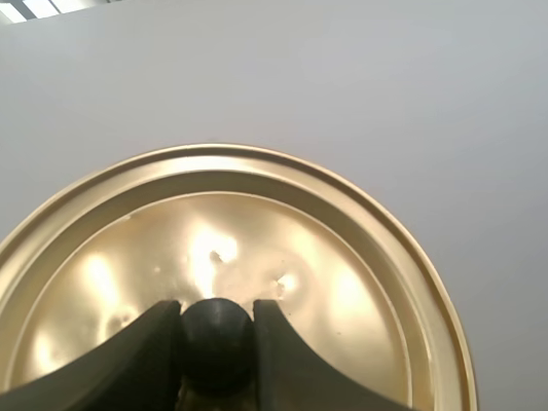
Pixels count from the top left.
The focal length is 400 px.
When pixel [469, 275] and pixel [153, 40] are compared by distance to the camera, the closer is pixel [469, 275].
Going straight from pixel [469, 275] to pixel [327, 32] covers 25 centimeters.
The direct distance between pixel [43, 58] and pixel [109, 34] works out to 7 centimeters.
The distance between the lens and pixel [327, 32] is 38 centimeters.
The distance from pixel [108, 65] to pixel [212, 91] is 11 centimeters.
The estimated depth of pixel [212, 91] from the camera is 36 centimeters.
